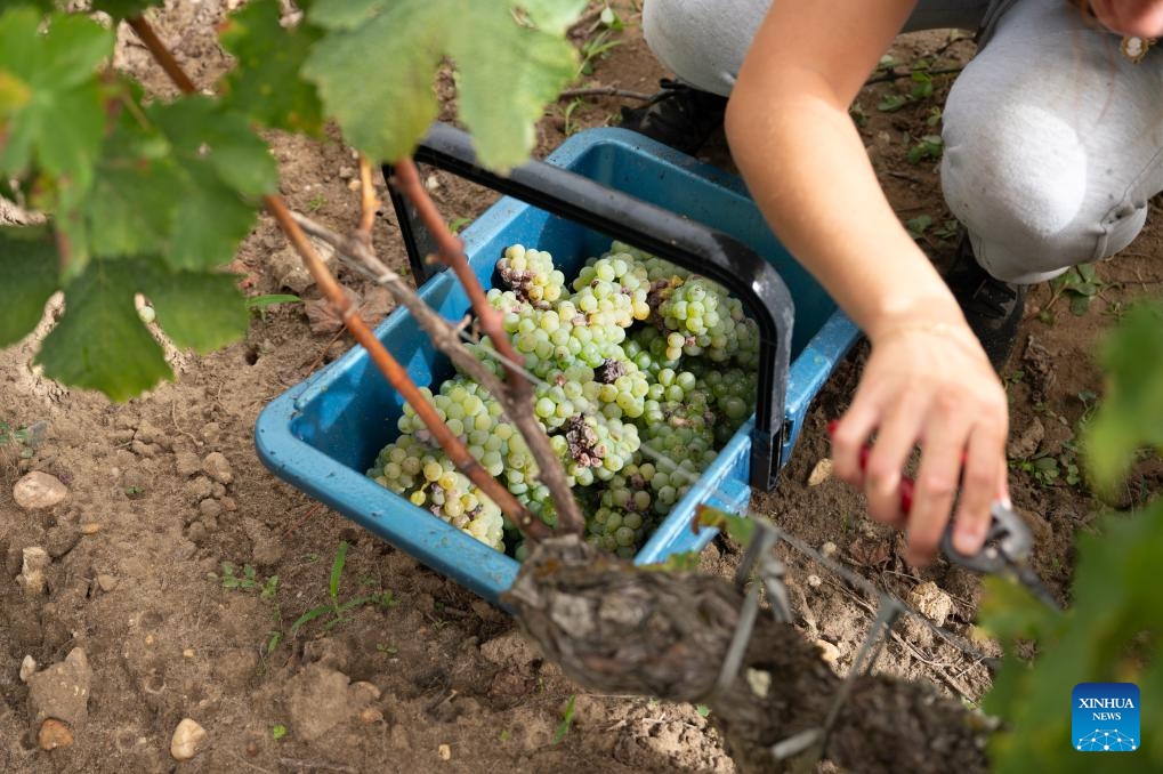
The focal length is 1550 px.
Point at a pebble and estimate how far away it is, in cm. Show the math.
Position in the image: (61, 692)
Opposite edges: (38, 728), (83, 651)
Apparent span = √((83 - 38)² + (728 - 651)²) = 89 px
True span ≈ 6.3 cm
Distance from the camera = focal length × true span / apparent span = 1550 × 6.3 / 89 = 109.7 cm
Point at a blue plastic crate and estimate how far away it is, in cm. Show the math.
Position in the image: (368, 409)
Opposite edges: (284, 478), (782, 250)
Apparent span = √((782 - 284)² + (478 - 250)²) = 548 px
True span ≈ 39.2 cm
Distance from the camera = focal length × true span / apparent span = 1550 × 39.2 / 548 = 110.9 cm
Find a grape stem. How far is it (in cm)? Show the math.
Position in the image: (356, 323)
Opposite edges: (137, 16), (533, 538)
Apparent span = √((533 - 137)² + (538 - 16)²) = 655 px
True span ≈ 38.9 cm
Distance from the camera = focal length × true span / apparent span = 1550 × 38.9 / 655 = 92.1 cm
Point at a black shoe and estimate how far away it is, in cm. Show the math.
Position in the image: (986, 303)
Opposite edges: (959, 243), (1008, 356)
Apparent span = √((1008 - 959)² + (356 - 243)²) = 123 px
True span ≈ 9.9 cm
Distance from the camera = focal length × true span / apparent span = 1550 × 9.9 / 123 = 124.8 cm
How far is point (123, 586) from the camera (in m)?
1.133
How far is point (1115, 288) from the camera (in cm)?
131.9
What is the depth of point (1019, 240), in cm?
111.8
